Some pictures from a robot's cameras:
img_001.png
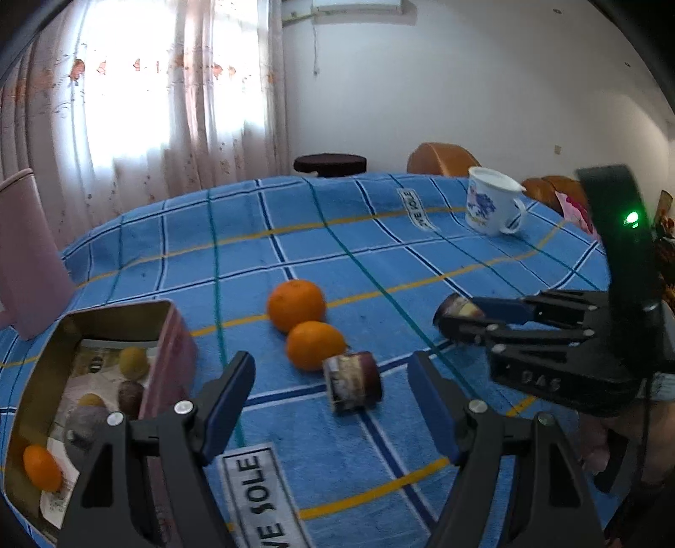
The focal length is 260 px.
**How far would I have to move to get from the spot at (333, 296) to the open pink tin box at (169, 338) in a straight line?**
0.5 feet

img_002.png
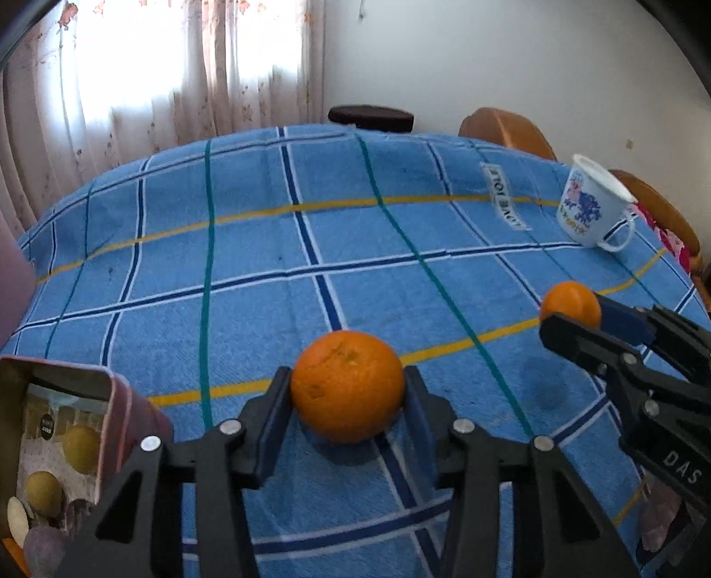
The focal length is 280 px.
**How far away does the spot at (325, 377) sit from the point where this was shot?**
0.3 feet

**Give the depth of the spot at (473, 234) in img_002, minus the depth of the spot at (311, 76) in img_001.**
-5.2 feet

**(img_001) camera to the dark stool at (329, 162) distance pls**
6.0 feet

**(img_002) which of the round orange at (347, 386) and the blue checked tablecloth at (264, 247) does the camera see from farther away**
The blue checked tablecloth

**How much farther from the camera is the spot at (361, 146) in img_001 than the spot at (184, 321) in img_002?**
6.6 feet

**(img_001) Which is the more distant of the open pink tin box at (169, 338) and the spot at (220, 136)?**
The spot at (220, 136)

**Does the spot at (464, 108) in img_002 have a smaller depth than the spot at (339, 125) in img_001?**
Yes

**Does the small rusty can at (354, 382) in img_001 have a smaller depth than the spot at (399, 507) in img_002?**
No

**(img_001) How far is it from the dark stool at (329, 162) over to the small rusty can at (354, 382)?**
6.5 feet

